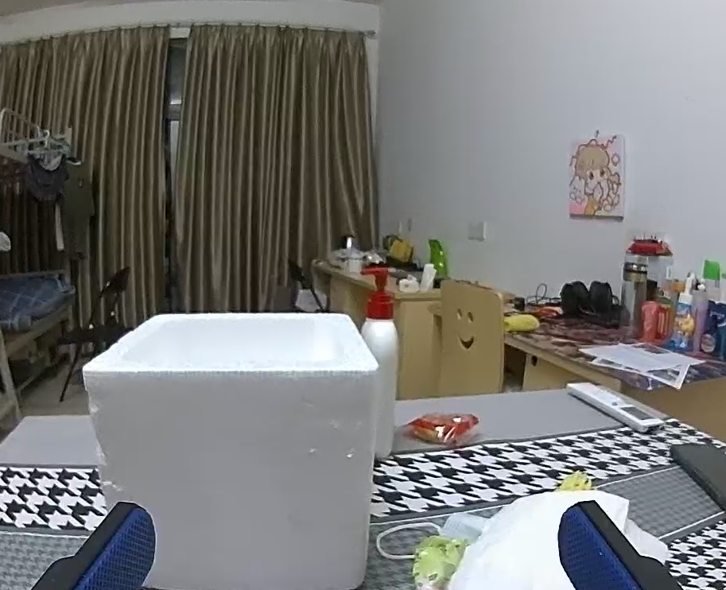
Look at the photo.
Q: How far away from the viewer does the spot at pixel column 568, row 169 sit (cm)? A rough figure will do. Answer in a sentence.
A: Relative to the camera, the spot at pixel column 568, row 169 sits at a depth of 176 centimetres.
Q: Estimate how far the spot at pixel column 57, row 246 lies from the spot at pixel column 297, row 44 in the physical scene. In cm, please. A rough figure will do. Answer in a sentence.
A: Between the spot at pixel column 297, row 44 and the spot at pixel column 57, row 246, the distance is 246 centimetres.
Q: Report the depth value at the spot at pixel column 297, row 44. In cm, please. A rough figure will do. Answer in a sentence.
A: In camera coordinates, the spot at pixel column 297, row 44 has a depth of 372 centimetres.
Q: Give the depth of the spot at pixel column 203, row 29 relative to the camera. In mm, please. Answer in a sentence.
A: The distance between the lens and the spot at pixel column 203, row 29 is 3474 millimetres.
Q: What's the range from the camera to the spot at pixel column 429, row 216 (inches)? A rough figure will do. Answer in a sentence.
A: The distance from the camera to the spot at pixel column 429, row 216 is 121 inches.
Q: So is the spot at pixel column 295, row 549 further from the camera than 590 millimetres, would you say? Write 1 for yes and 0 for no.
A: 0
